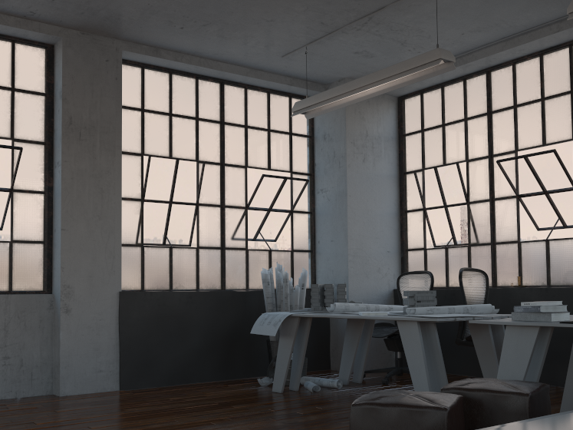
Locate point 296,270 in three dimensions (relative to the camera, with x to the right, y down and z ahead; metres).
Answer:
(0.11, 0.64, 7.78)

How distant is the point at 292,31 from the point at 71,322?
3285mm

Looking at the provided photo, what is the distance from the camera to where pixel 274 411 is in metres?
4.99

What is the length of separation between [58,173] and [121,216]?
670 mm

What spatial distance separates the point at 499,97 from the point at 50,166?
14.6ft

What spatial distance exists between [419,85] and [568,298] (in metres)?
2.92

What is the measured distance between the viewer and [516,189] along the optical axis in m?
6.71

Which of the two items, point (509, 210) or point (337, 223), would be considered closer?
point (509, 210)

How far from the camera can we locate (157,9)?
5815 mm

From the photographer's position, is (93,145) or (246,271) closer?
(93,145)

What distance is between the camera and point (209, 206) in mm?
7160

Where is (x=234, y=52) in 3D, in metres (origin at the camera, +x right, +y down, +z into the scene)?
(-0.52, -1.61, 6.86)

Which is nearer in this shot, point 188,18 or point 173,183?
point 188,18

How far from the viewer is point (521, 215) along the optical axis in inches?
986

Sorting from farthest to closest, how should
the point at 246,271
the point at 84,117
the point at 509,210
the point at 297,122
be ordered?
1. the point at 297,122
2. the point at 246,271
3. the point at 509,210
4. the point at 84,117

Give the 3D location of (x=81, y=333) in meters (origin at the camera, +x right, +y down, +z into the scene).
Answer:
(-1.82, 1.05, 5.97)

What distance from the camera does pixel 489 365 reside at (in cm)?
506

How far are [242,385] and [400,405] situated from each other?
12.2ft

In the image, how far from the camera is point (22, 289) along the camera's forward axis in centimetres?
596

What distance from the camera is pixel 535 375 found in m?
4.07

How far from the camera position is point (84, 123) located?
6.20 metres

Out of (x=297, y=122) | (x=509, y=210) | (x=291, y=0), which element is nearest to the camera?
(x=291, y=0)

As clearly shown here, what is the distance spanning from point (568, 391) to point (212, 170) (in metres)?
4.15
